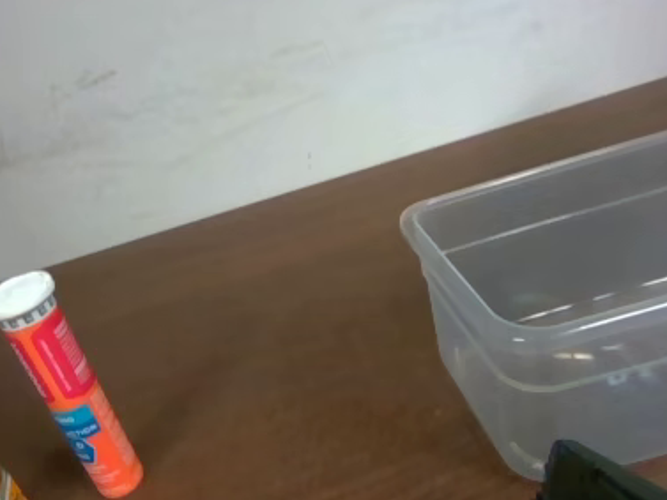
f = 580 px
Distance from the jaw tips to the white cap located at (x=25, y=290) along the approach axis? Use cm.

Approx. 16.1 centimetres.

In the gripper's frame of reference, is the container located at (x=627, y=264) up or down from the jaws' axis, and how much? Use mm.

Move the gripper 76 millimetres down.

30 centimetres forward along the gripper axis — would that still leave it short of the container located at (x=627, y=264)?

No

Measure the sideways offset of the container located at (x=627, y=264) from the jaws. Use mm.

Something like 218 millimetres right.

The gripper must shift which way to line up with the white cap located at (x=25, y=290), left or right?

That's left.

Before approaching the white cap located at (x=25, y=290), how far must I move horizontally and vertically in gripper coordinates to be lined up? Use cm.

Go 11.1 centimetres left and 5.1 centimetres down.

